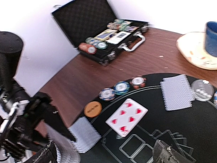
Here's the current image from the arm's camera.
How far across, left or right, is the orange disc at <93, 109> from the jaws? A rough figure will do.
Maybe 3 cm to the left.

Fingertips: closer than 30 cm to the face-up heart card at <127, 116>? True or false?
True.

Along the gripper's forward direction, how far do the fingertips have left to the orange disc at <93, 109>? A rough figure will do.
21 cm.

